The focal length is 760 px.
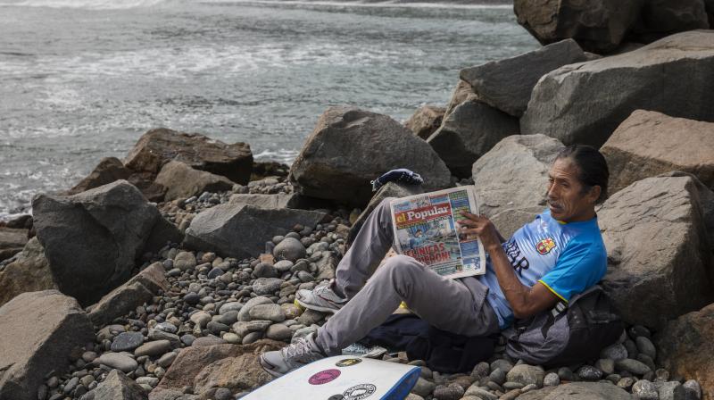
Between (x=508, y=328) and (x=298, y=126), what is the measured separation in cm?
1215

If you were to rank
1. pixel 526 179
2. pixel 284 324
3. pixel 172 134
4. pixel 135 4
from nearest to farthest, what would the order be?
pixel 284 324, pixel 526 179, pixel 172 134, pixel 135 4

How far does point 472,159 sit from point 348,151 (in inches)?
85.5

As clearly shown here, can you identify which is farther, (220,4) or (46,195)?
(220,4)

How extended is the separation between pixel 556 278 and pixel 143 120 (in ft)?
47.3

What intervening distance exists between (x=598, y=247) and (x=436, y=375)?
1.20 metres

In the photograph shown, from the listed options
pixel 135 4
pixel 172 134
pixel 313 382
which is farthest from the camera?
pixel 135 4

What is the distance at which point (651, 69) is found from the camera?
7777 millimetres

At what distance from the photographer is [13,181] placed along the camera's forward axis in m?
13.4

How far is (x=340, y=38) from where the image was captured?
3155cm

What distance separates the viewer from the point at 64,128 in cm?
1661

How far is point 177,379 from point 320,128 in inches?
126

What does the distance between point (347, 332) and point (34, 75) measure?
819 inches

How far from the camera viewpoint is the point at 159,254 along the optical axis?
730 centimetres

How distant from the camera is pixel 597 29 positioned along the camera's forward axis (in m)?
10.2

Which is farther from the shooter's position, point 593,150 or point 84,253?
point 84,253

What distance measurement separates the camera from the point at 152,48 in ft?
94.3

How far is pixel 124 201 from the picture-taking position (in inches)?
282

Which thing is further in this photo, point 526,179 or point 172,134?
point 172,134

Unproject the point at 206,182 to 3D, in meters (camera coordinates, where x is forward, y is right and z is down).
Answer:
(9.77, -1.93, -0.22)

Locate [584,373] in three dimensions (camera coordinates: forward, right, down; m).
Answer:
(4.34, 1.30, 0.99)

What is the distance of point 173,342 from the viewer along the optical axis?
17.6ft

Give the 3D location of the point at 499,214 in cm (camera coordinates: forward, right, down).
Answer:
(621, 116, 12)
